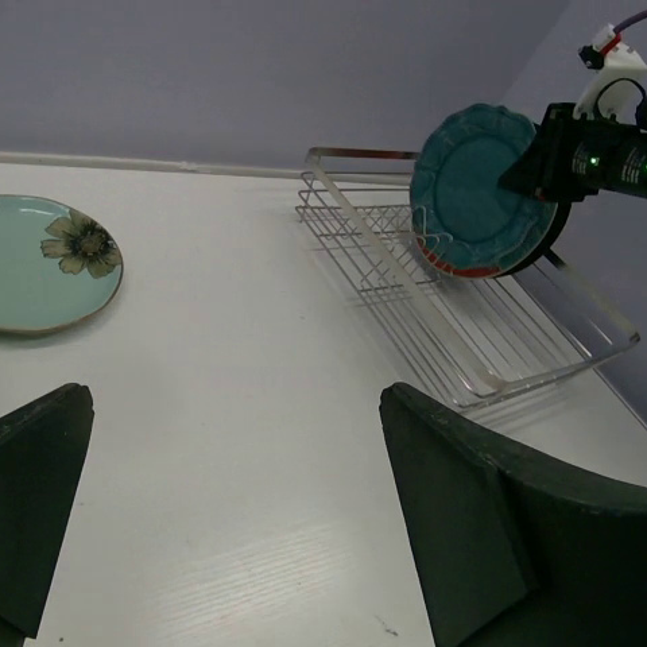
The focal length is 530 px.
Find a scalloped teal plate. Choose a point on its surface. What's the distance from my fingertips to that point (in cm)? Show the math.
Where the fingertips would meet: at (236, 388), depth ≈ 14.9 cm
Scalloped teal plate: at (476, 228), depth ≈ 69.6 cm
Ahead = object depth - fingertip depth = 69.6 - 14.9 = 54.7 cm
Right of the fingertips ≈ 29.7 cm
Down from the fingertips ≈ -15.2 cm
Straight-line distance = √(ahead² + right² + down²) = √(54.7² + 29.7² + (-15.2)²) = 64.1 cm
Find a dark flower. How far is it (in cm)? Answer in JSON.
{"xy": [84, 245], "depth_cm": 57.6}
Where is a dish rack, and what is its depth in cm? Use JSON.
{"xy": [485, 343], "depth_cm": 72.4}
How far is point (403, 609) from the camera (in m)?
0.439
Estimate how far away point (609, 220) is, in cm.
79.1
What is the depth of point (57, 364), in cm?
48.1
